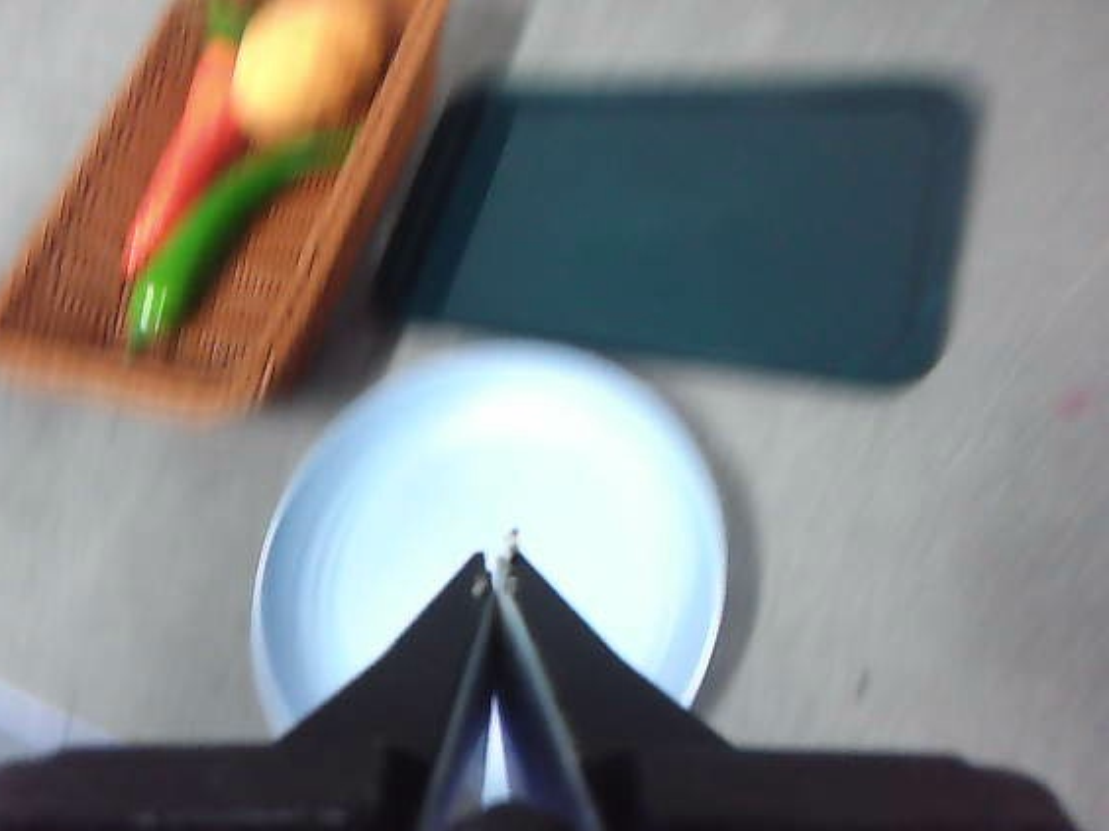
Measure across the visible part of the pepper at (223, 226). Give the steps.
Actual size ≈ 14.8 cm
Edge pixels: (125, 326), (316, 133)
Size in the image = sqrt((316 - 125)^2 + (326 - 133)^2) = 272 px
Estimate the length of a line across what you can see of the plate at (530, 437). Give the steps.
Actual size ≈ 20.0 cm
Edge pixels: (266, 545), (720, 515)
Size in the image = sqrt((720 - 266)^2 + (545 - 515)^2) = 455 px
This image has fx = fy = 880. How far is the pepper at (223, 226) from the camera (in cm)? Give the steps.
Depth = focal length * actual size / size in the image = 880 * 14.8 / 272 = 47.9 cm
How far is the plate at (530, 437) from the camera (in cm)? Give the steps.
Depth = focal length * actual size / size in the image = 880 * 20.0 / 455 = 38.7 cm
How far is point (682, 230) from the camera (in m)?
0.414
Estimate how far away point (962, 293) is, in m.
0.362
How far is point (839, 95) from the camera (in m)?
0.418
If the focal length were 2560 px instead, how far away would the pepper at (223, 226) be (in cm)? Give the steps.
Depth = focal length * actual size / size in the image = 2560 * 14.8 / 272 = 139.3 cm
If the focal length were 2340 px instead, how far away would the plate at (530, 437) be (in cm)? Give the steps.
Depth = focal length * actual size / size in the image = 2340 * 20.0 / 455 = 102.9 cm
